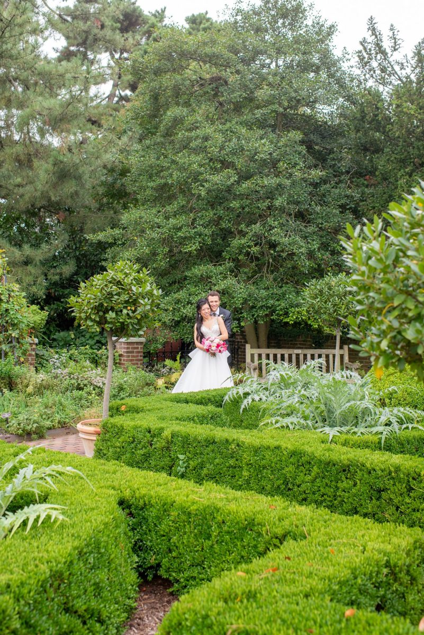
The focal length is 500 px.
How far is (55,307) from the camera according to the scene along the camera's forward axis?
46.6 ft

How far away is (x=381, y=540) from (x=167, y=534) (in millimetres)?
1189

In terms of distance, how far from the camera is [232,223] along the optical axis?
11516 mm

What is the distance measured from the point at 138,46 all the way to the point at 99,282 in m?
13.8

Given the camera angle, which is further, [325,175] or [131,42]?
[131,42]

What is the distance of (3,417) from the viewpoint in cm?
765

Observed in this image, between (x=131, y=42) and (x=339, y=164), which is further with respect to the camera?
(x=131, y=42)

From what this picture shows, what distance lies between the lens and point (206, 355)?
7.70 meters

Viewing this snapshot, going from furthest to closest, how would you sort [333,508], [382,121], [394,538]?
[382,121]
[333,508]
[394,538]

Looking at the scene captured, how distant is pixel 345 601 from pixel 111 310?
4196mm

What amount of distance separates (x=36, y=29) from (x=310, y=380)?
1140 cm

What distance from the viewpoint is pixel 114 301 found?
5.52 metres

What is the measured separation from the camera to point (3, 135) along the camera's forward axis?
12812 mm

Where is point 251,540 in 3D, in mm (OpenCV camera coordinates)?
(199, 1116, 2525)

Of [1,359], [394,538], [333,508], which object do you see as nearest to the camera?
[394,538]

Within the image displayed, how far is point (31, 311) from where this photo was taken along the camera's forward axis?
436 inches

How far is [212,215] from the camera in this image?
11.1 m

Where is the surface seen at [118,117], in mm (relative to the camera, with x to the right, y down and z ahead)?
(-2662, -5677, 14305)

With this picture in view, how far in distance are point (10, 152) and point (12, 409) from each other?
726cm

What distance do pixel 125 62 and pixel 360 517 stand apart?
13.3 metres

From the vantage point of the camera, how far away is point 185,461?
4.05 metres

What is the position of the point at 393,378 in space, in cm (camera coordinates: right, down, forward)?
(216, 73, 600)

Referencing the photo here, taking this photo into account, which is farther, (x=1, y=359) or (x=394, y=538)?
(x=1, y=359)
